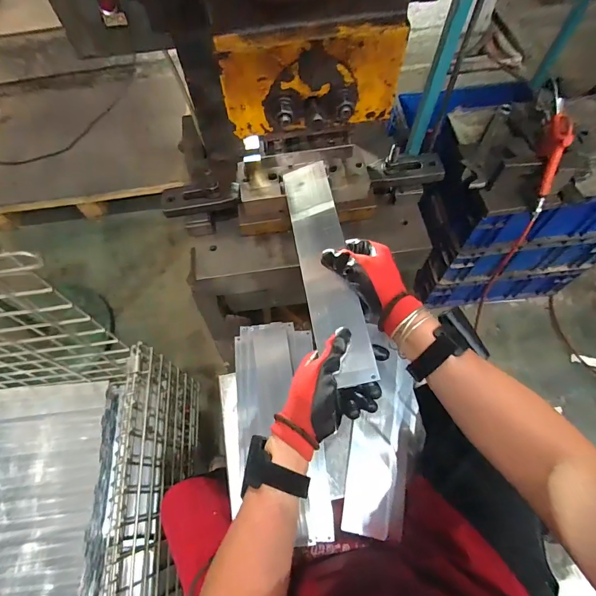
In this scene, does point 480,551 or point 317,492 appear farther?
point 317,492

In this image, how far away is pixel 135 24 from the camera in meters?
0.534

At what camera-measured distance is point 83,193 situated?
1.411 m

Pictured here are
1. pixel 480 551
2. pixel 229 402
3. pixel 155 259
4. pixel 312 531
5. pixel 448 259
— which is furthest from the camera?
pixel 155 259

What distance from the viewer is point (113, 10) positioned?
0.509 metres

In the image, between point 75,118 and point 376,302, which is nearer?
point 376,302

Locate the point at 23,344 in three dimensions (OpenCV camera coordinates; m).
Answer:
(-0.476, 0.081, 0.621)

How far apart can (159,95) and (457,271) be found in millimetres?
1254

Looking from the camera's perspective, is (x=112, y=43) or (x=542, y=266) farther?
(x=542, y=266)

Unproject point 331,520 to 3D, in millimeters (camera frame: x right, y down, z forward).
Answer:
(49, 329, 527)

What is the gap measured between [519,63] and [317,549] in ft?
7.153

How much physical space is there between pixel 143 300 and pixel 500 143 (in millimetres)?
1168

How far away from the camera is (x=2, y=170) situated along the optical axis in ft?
4.272

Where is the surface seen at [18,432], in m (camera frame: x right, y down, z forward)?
(-0.709, 0.341, 0.897)

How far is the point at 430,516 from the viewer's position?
478mm

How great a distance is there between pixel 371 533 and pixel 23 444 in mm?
899

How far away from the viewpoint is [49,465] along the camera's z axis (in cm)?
95.7

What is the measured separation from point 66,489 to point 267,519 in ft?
3.140

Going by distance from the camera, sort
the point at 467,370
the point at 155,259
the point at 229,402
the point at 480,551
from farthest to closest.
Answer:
1. the point at 155,259
2. the point at 229,402
3. the point at 480,551
4. the point at 467,370

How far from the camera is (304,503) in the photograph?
510 millimetres

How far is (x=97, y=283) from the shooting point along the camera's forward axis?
1.367m

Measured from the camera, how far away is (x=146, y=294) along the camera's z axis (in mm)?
1314

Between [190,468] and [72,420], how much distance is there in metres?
0.378
